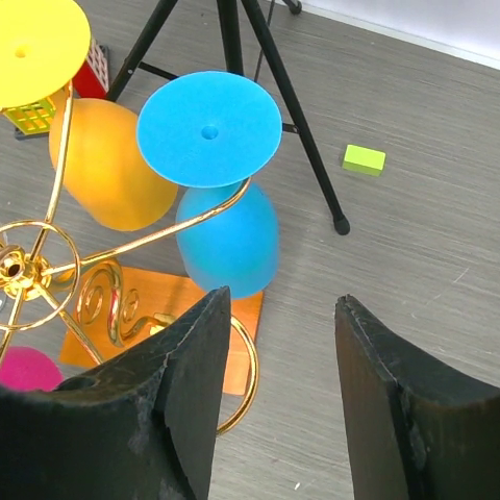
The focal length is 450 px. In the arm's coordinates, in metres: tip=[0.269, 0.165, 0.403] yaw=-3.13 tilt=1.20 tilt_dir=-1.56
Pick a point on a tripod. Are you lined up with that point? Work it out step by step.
Tripod: at (231, 25)
Spot straight below the gripper: (282, 371)
Error right in the picture ≈ -0.050 m
Error up in the picture ≈ 0.310 m
Picture right, in the arm's axes = (cos(yaw), sin(yaw)) = (cos(-3.13), sin(-3.13)) = (-1.000, -0.012)
Picture up, in the arm's axes = (-sin(yaw), cos(yaw)) = (0.012, -1.000)
Move = error right · picture right + error up · picture up = -0.050 · (-1.000, -0.012) + 0.310 · (0.012, -1.000) = (0.054, -0.309) m
New position = tip + move = (0.269, 0.165) + (0.054, -0.309) = (0.323, -0.144) m
Length of the move = √(0.054² + (-0.309)²) = 0.314 m
Lined up (within 0.02 m)? 0.314 ≥ 0.02, so no
